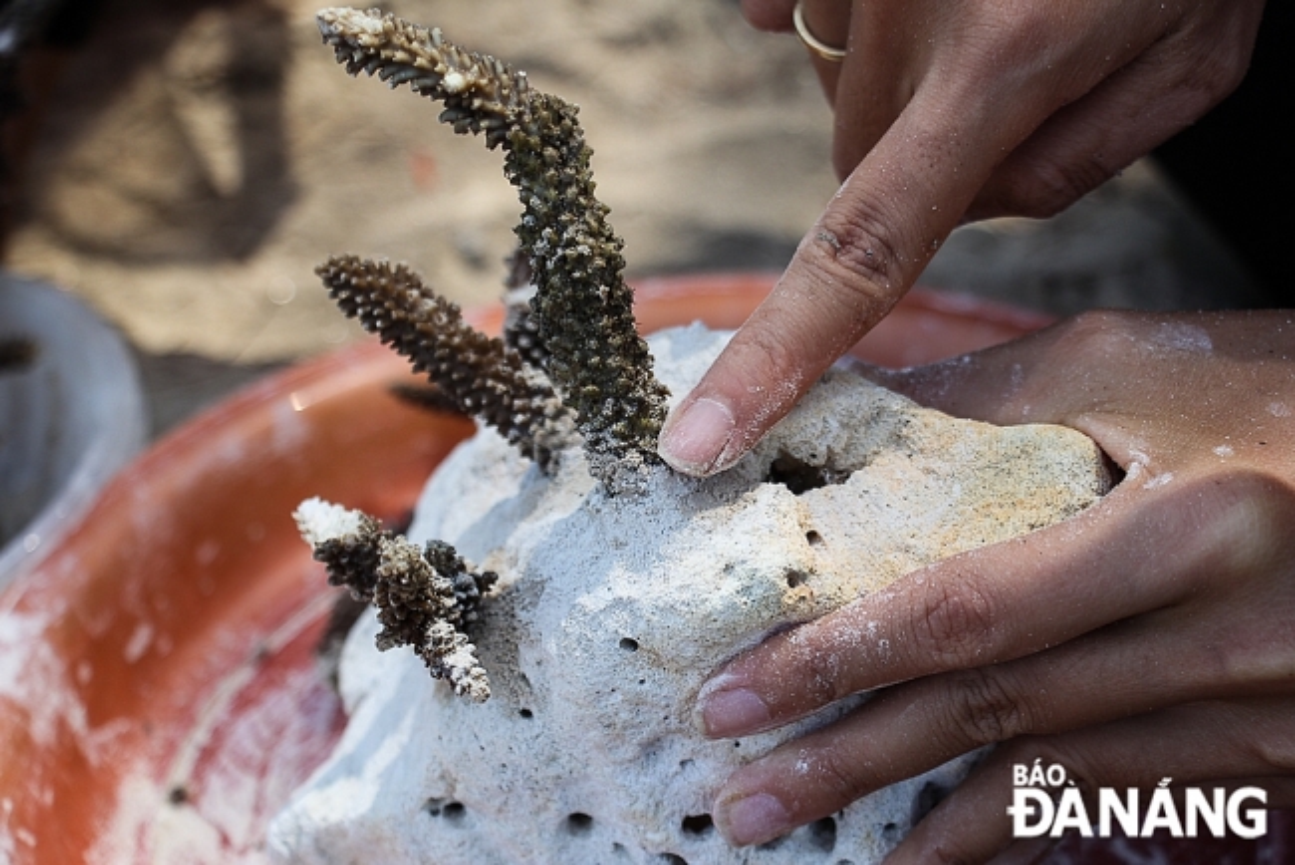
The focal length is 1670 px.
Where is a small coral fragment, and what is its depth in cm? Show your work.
Pixel: (542, 228)
Endpoints: (379, 12), (658, 459)
Span in the image = sqrt((658 - 379)^2 + (459 - 12)^2) = 527 px
Real span: about 8.3 cm
Distance = focal length * real span / span in the image = 1670 * 8.3 / 527 = 26.3 cm
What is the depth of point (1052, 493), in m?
0.275
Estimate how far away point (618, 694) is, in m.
0.273
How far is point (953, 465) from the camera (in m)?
0.284
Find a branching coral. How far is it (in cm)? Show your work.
Pixel: (451, 351)
Endpoints: (331, 258), (562, 441)
Span in the image = sqrt((562 - 331)^2 + (441 - 258)^2) = 295 px
Real span: about 5.3 cm
Distance = focal length * real span / span in the image = 1670 * 5.3 / 295 = 30.0 cm
